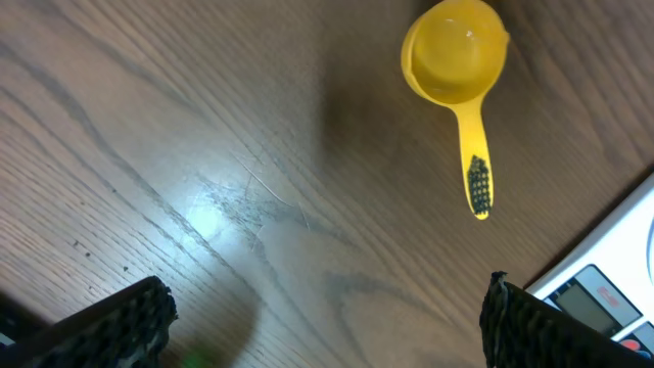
- Please state the horizontal and vertical adjustment that aligns the gripper's axis with the spoon. Give it in meters. Reply in plain English.
- Slide 0.088 m to the right and 0.063 m up.
- Estimate the straight-line distance from the gripper tips to the scale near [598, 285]. Give it in meters. Reply in plain English.
- 0.262 m, roughly.
- What's the along-axis gap between the gripper tips and the spoon, in meters? Reply in plain English.
- Approx. 0.177 m.
